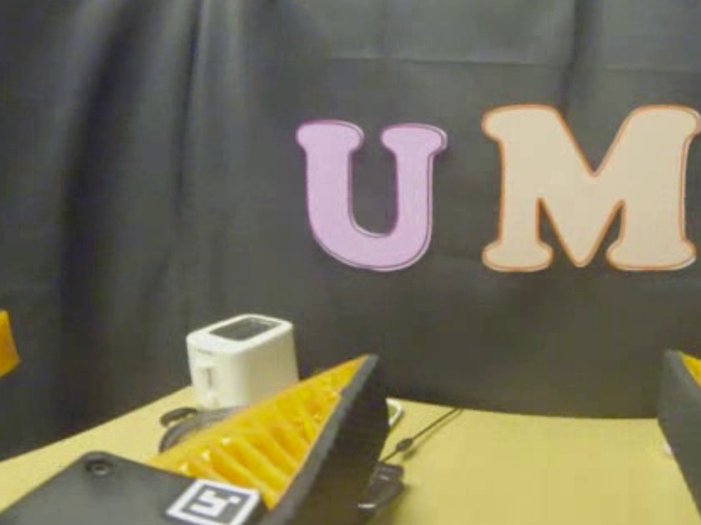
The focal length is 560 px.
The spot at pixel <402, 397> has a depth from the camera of 42.5 inches.
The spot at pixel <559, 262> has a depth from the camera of 34.5 inches.
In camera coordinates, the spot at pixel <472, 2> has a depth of 32.9 inches.
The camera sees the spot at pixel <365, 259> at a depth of 39.4 inches.
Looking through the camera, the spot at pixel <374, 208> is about 38.5 inches away.
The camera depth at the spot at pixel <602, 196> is 32.1 inches.
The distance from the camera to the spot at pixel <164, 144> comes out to 40.2 inches.
